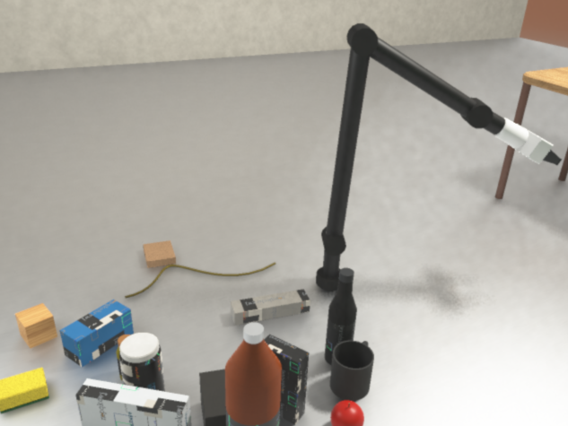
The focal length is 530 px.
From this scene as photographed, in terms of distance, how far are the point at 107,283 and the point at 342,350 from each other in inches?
25.96

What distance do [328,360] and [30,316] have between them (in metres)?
0.66

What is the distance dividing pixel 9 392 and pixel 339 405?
0.63 metres

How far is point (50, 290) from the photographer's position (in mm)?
1373

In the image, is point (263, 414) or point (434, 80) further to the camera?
point (434, 80)

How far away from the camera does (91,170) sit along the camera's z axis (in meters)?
2.03

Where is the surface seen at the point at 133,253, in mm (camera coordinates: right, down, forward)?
(-429, 115, 1535)

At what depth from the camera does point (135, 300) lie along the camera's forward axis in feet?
4.41

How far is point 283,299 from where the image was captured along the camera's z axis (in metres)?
1.31

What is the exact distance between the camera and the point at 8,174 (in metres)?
1.97

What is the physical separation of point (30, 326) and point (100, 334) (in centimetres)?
15.3

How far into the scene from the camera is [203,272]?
145.5 cm

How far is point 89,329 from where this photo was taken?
1140 mm

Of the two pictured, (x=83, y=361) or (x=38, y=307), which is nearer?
(x=83, y=361)

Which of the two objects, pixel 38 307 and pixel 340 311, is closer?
pixel 340 311

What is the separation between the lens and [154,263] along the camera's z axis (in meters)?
1.47

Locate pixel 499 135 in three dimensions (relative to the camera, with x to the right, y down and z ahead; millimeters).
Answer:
(514, -184, 1246)
